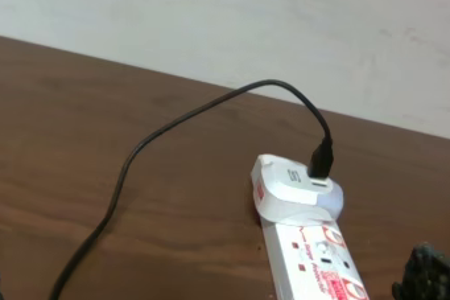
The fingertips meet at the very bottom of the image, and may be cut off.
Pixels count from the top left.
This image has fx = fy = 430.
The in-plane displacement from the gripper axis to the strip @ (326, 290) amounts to 0.104 m right and 0.151 m down.
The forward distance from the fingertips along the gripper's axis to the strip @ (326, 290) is 0.157 m.
